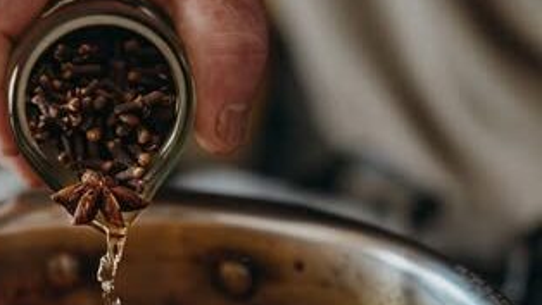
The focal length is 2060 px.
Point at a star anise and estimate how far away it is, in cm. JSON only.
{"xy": [99, 199], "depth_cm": 64.6}
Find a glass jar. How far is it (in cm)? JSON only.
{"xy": [100, 16], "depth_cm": 63.9}
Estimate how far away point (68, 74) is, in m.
0.648
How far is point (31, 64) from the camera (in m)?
0.645
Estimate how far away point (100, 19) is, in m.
0.640
